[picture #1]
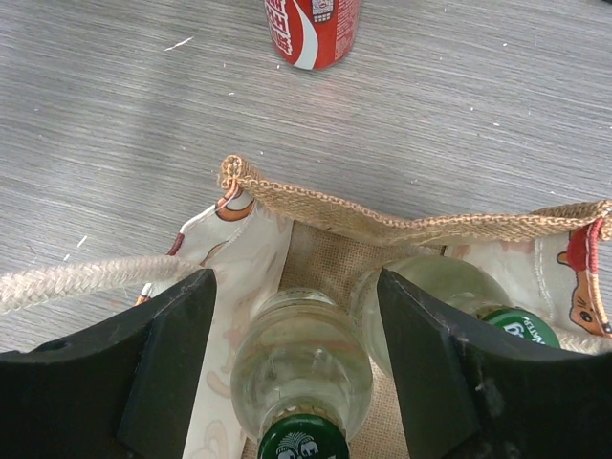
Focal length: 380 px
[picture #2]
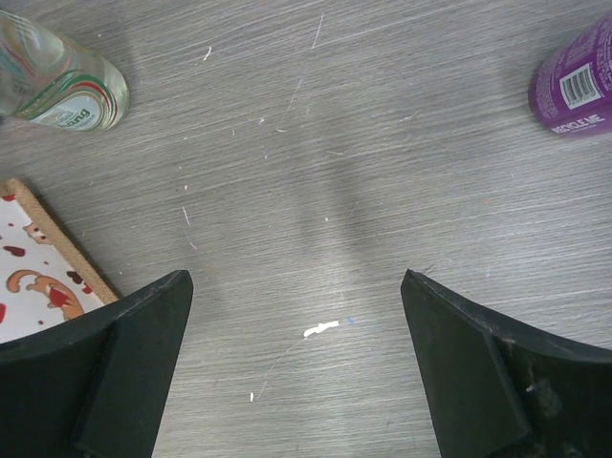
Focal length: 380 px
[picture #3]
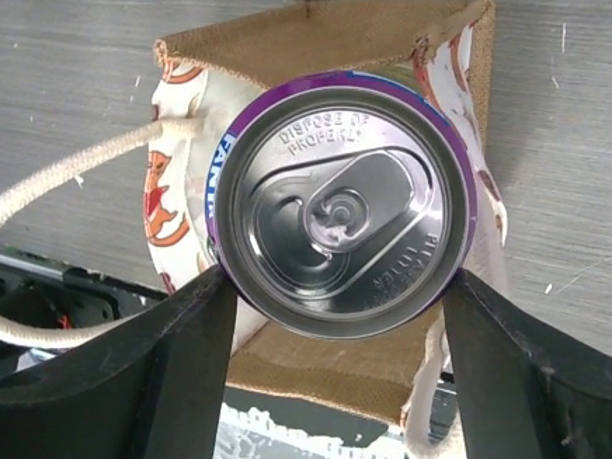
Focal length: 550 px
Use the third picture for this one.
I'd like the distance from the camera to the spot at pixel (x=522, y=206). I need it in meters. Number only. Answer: 0.364
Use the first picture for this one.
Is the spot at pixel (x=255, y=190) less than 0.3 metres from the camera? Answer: Yes.
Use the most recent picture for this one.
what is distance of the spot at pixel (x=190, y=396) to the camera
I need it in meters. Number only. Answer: 0.107
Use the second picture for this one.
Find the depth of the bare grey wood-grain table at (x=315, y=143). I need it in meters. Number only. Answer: 0.300
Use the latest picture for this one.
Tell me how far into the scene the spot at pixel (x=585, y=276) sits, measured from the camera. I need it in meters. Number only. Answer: 0.365
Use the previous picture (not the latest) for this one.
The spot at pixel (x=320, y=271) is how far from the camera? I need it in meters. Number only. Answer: 0.311
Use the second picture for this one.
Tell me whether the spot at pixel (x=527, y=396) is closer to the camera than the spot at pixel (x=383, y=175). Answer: Yes.
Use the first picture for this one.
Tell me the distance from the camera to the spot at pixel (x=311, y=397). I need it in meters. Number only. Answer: 0.114
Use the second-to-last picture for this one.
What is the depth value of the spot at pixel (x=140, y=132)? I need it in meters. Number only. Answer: 0.326
